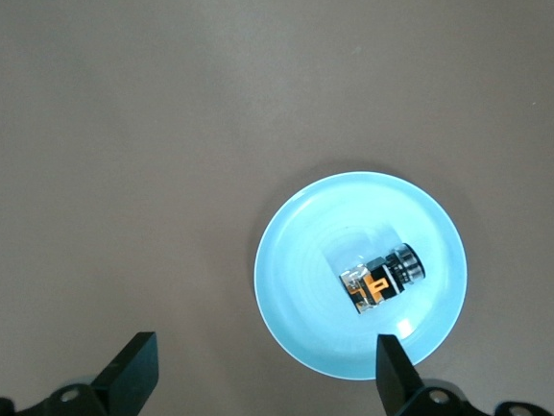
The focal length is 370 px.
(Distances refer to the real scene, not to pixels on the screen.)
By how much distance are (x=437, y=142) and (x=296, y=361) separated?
0.24m

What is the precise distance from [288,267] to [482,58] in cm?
25.5

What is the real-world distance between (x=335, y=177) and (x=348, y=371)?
0.17 m

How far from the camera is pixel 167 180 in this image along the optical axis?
0.34 m

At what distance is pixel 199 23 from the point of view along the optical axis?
0.34 meters

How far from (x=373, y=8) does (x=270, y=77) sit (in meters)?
0.11

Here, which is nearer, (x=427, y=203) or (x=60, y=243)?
(x=427, y=203)

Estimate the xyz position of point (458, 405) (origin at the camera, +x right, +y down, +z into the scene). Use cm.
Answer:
(5.0, 5.5, 9.9)

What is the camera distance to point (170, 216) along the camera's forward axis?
34.7 cm

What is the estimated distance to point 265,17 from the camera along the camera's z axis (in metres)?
0.33

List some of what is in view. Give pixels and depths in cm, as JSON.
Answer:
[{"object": "orange switch", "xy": [383, 278], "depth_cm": 30.5}, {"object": "blue plate", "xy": [298, 287], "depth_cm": 34.1}]

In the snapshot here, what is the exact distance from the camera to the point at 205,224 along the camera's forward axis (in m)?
0.34

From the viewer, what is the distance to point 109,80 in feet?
1.12

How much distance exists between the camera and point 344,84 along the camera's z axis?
331 mm

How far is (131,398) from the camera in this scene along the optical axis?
0.13m

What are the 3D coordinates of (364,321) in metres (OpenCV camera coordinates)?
(0.081, 0.105, 0.339)

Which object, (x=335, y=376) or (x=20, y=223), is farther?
(x=20, y=223)
